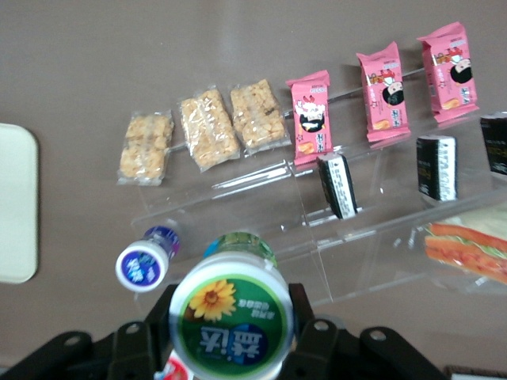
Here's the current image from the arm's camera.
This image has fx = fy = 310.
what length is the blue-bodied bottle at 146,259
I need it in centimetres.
9.6 centimetres
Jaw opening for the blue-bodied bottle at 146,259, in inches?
2.1 inches
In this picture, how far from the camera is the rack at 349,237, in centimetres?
50.5 centimetres
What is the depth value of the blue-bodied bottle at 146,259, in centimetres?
34.0 centimetres
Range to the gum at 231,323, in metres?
0.128 metres
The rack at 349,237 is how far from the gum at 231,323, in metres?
0.412 metres
